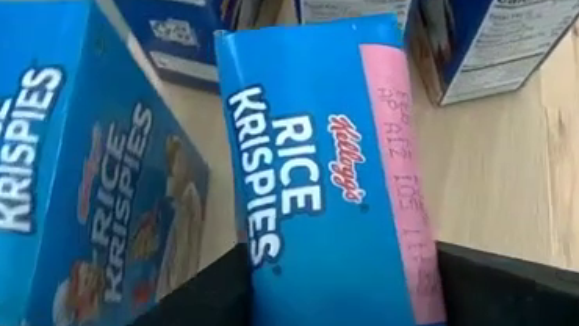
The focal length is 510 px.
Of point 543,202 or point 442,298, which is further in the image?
point 543,202

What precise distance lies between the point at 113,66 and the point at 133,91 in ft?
0.043

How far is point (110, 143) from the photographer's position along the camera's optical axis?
0.424 ft

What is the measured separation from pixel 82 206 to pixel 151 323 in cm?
5.6

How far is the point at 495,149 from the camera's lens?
1.240 feet

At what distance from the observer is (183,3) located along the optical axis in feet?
0.608

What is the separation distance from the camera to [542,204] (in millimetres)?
362

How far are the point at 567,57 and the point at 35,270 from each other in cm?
42.2

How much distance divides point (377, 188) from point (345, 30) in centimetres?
3.3

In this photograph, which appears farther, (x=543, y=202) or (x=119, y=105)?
(x=543, y=202)

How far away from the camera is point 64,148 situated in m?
0.109

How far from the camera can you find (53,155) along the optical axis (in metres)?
0.106

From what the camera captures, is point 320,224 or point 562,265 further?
point 562,265

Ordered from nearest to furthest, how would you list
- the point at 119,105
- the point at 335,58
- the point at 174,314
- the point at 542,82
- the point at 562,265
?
the point at 174,314
the point at 335,58
the point at 119,105
the point at 562,265
the point at 542,82

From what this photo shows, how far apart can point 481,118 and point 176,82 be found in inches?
9.63

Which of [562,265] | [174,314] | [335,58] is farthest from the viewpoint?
[562,265]

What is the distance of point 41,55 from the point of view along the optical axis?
0.113 m

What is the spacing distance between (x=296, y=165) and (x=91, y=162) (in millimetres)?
58

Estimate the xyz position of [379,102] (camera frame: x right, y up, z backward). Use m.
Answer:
(0.017, 0.011, -0.095)

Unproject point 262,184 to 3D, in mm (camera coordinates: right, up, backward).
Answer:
(-5, -4, -88)

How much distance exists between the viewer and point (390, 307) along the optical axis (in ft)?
0.269

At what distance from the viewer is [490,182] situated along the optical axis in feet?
1.212

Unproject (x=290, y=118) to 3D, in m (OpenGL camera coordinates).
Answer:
(0.000, 0.008, -0.093)
